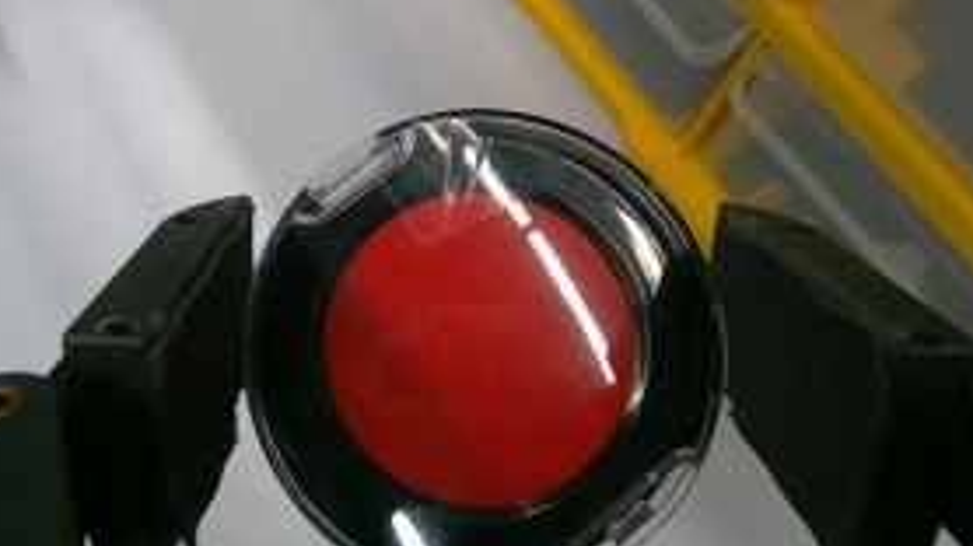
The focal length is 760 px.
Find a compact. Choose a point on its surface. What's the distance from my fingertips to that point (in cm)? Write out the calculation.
Where the fingertips would meet: at (464, 251), depth ~ 11.2 cm
Compact: at (484, 341), depth ~ 8.0 cm
Ahead = object depth - fingertip depth = 8.0 - 11.2 = -3.2 cm
Right of the fingertips ~ 0.0 cm
Down from the fingertips ~ 0.7 cm
Straight-line distance = sqrt(ahead**2 + right**2 + down**2) = sqrt((-3.2)**2 + 0.0**2 + 0.7**2) = 3.3 cm
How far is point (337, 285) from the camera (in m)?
0.082
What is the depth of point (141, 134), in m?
0.308
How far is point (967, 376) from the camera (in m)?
0.062
